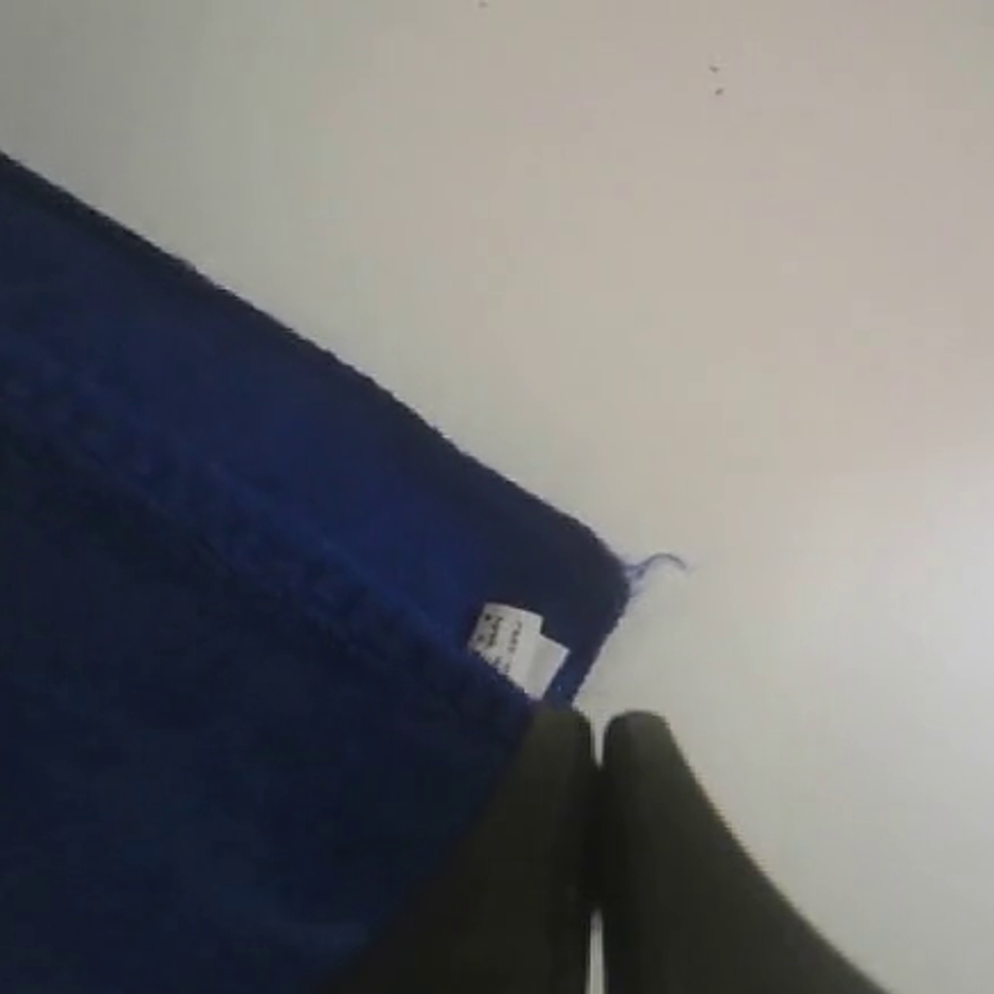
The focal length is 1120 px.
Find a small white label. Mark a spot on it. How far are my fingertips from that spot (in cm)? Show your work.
Where the fingertips would meet: at (589, 798), depth: about 12.0 cm
Small white label: at (509, 639), depth: about 23.4 cm
Ahead = object depth - fingertip depth = 23.4 - 12.0 = 11.4 cm
Right of the fingertips: about -1.7 cm
Down from the fingertips: about -0.3 cm
Distance = sqrt(ahead^2 + right^2 + down^2) = sqrt(11.4^2 + (-1.7)^2 + (-0.3)^2) = 11.5 cm
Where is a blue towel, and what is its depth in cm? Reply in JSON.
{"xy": [190, 723], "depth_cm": 21.2}
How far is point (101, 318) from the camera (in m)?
0.223
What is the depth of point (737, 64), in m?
0.293
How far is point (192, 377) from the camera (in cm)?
22.7
